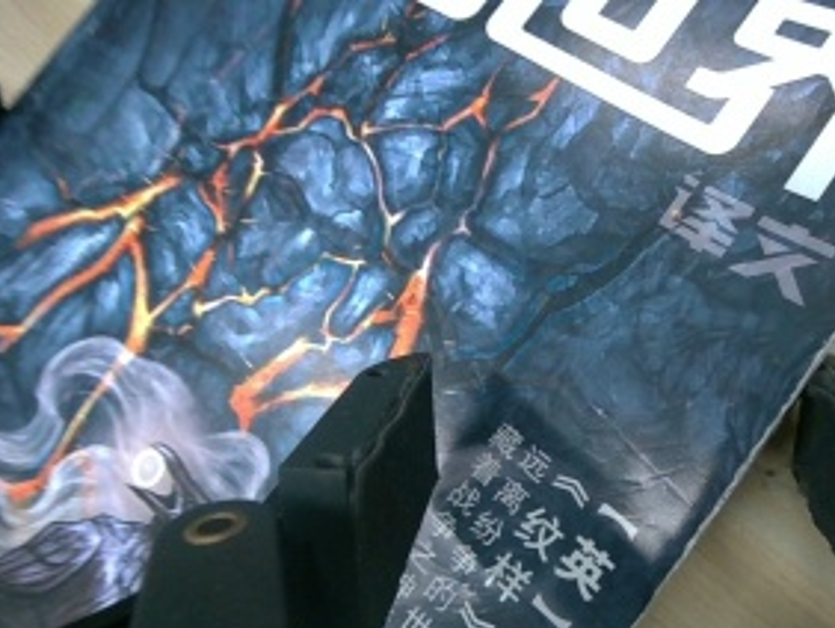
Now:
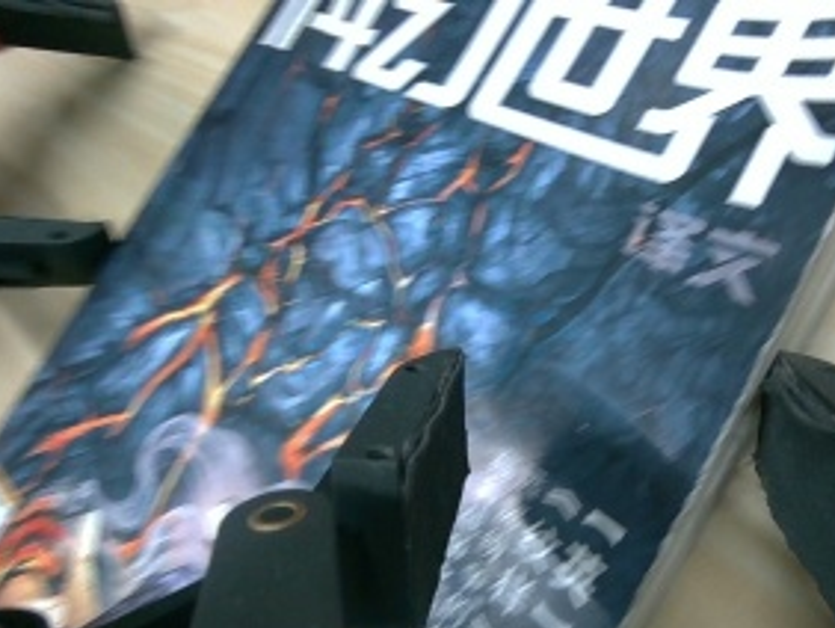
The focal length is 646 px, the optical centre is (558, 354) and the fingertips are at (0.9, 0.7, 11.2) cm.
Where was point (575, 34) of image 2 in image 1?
out of view
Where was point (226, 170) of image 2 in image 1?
[164, 43]
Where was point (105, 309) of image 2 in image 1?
out of view
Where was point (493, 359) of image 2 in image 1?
[497, 323]
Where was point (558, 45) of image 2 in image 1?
out of view
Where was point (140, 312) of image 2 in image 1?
[41, 203]
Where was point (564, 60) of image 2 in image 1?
out of view
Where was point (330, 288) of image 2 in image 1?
[298, 212]
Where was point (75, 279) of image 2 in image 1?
out of view
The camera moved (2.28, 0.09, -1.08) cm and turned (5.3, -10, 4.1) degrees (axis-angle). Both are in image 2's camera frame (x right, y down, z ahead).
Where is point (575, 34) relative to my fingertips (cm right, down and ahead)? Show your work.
Match in image 1: out of view, so can't triangulate
Depth by eye: about 14.2 cm
Right of the camera = (x - centre x) * depth / focal length = (575 - 558) * 14.2 / 646 = 0.4 cm
Down from the camera = (y - centre y) * depth / focal length = (34 - 354) * 14.2 / 646 = -7.0 cm
From the fingertips = (right, down, depth) - fingertips = (0.4, -7.0, 14.2) - (0.9, 0.7, 11.2) = (-0.5, -7.7, 3.0) cm
Would the fingertips close on that exact spot? no
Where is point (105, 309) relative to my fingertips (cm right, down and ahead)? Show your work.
Match in image 1: out of view, so can't triangulate
Depth by eye: about 18.4 cm
Right of the camera: about -13.1 cm
Down from the camera: about -1.3 cm
From the fingertips = (right, down, depth) - fingertips = (-13.1, -1.3, 18.4) - (0.9, 0.7, 11.2) = (-14.0, -2.0, 7.2) cm
Would the fingertips close on that exact spot? no
